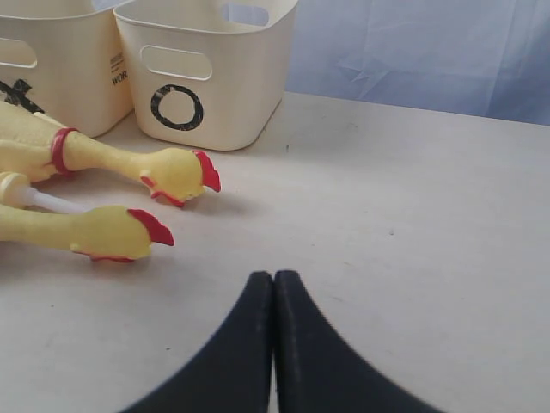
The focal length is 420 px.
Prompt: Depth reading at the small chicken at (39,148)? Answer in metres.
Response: Around 0.413 m.

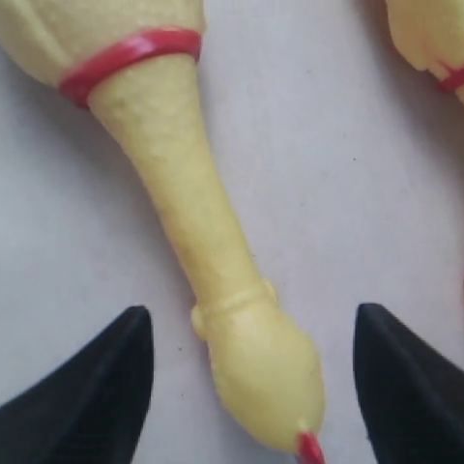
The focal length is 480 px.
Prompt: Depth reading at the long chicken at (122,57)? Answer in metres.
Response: Around 0.147 m.

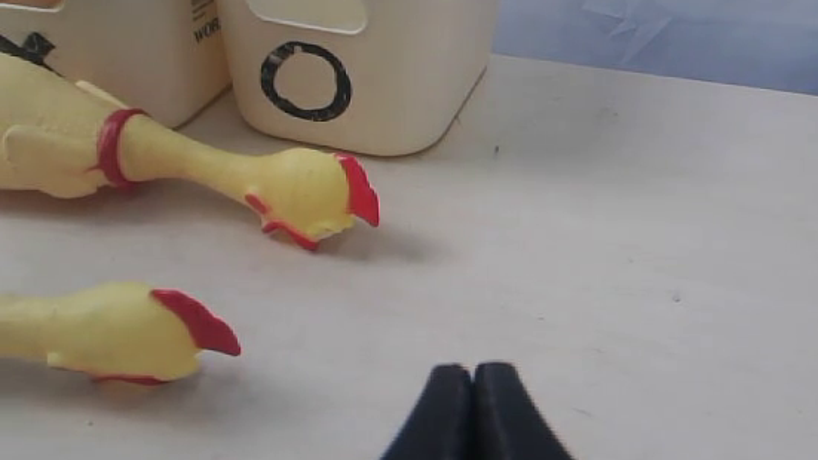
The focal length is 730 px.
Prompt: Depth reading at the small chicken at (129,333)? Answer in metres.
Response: Around 0.299 m.

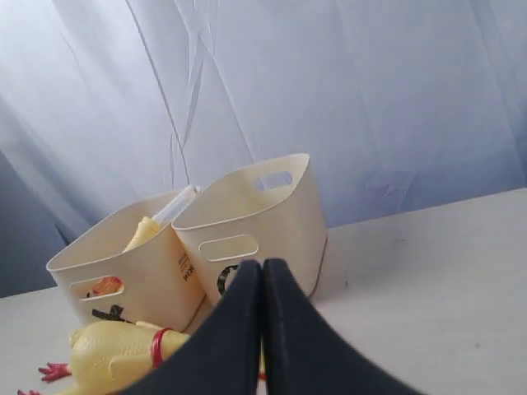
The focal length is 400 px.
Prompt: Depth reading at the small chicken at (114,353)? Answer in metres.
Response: Around 0.466 m.

